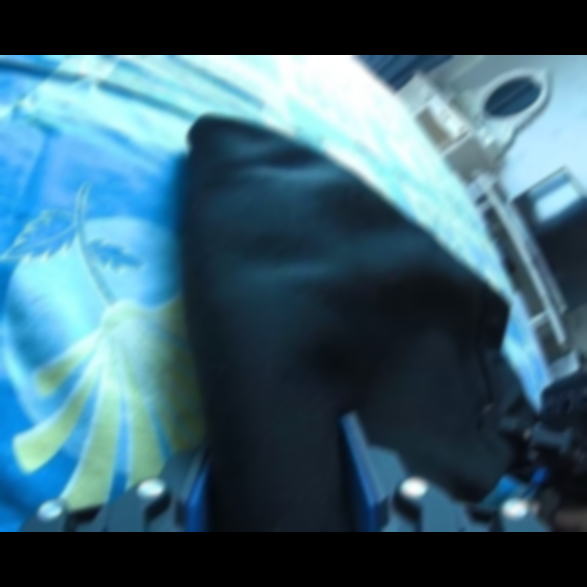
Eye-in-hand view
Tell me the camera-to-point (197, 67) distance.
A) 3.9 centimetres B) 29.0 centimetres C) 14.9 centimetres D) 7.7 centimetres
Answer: B)
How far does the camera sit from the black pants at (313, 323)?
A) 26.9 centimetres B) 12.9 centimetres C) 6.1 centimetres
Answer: B)
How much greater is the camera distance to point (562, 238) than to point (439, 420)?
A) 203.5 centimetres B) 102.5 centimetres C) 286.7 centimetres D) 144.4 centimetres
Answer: D)
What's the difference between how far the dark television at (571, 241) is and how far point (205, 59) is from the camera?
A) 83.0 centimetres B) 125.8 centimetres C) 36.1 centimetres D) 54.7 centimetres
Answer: B)
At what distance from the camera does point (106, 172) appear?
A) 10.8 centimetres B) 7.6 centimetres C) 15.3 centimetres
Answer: C)
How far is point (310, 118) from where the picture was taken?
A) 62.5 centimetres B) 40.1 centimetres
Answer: B)
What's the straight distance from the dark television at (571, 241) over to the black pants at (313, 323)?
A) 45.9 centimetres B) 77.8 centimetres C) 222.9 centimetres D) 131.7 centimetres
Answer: C)
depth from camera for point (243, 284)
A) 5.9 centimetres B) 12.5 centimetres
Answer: B)
